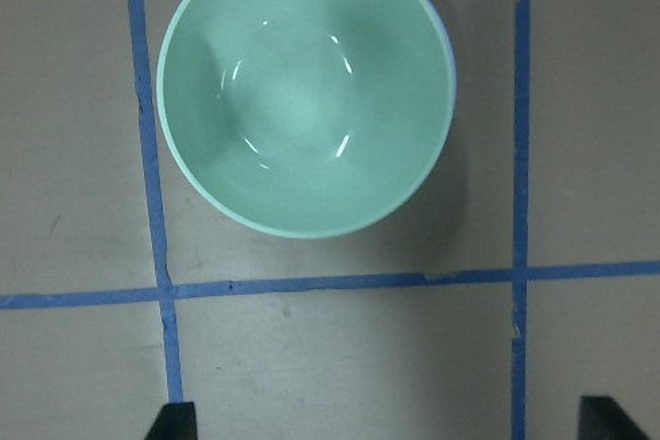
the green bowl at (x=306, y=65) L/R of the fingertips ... left
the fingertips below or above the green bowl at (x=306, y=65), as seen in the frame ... below
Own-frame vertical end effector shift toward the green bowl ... up
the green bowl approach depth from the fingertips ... 243 millimeters
